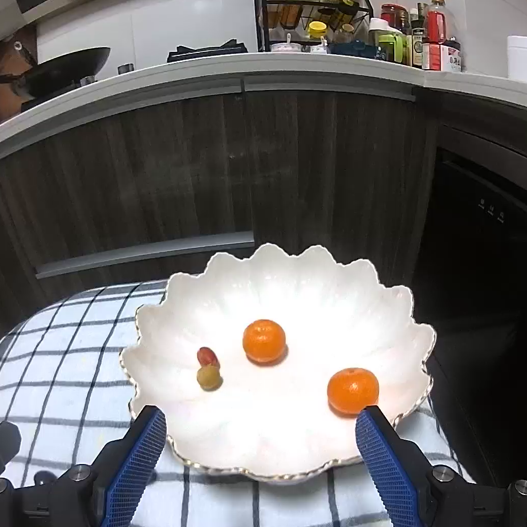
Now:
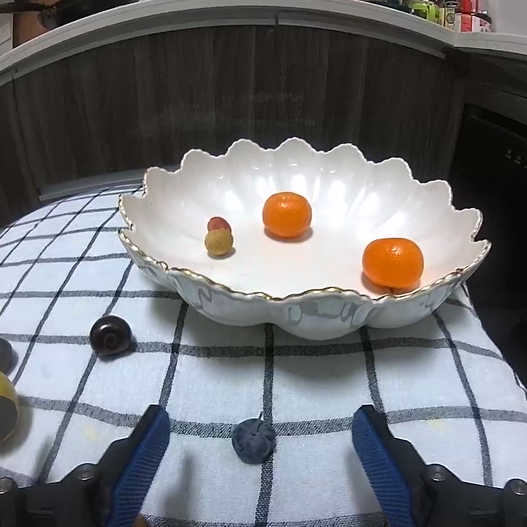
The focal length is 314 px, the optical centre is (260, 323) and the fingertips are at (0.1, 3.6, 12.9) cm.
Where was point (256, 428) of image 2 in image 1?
out of view
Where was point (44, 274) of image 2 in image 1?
[64, 400]
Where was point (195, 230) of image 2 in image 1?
[187, 360]
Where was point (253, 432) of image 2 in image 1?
out of view
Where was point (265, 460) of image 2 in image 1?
out of view
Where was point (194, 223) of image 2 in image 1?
[186, 354]
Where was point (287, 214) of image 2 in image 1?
[263, 345]
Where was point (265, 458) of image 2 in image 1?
out of view
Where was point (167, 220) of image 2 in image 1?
[162, 355]
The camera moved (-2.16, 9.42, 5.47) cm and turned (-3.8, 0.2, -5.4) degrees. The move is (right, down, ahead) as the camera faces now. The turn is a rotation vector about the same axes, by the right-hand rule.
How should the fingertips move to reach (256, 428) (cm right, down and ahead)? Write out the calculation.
In image 1: out of view, so can't triangulate
Estimated depth: about 14.5 cm
Right of the camera: about -0.2 cm
Down from the camera: about 5.0 cm
From the fingertips = (right, down, depth) - fingertips = (-0.2, 5.0, 14.5) - (0.1, 3.6, 12.9) = (-0.3, 1.4, 1.6) cm
Between the fingers? maybe
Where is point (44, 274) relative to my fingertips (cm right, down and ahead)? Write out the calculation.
In image 1: (64, 400)
Lens distortion: too large to triangulate
Estimated depth: about 25.1 cm
Right of the camera: about -21.1 cm
Down from the camera: about -4.8 cm
From the fingertips = (right, down, depth) - fingertips = (-21.1, -4.8, 25.1) - (0.1, 3.6, 12.9) = (-21.2, -8.4, 12.2) cm
Between the fingers? no
